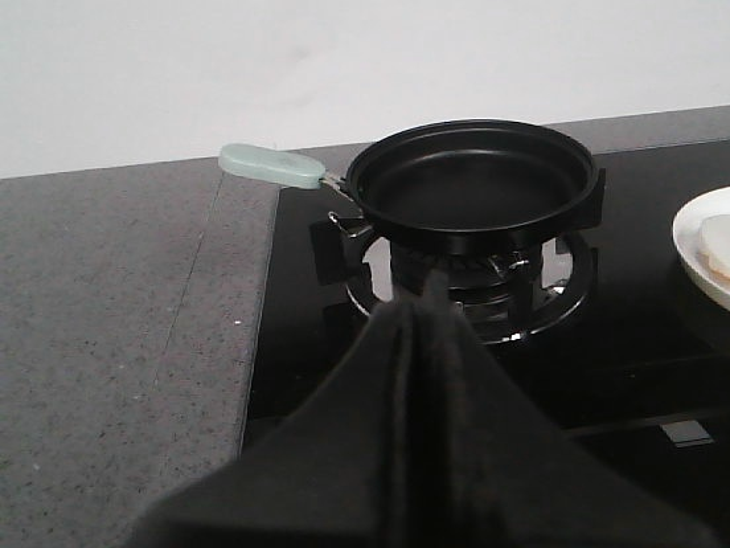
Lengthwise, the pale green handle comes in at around 61 millimetres.
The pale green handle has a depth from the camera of 395 millimetres.
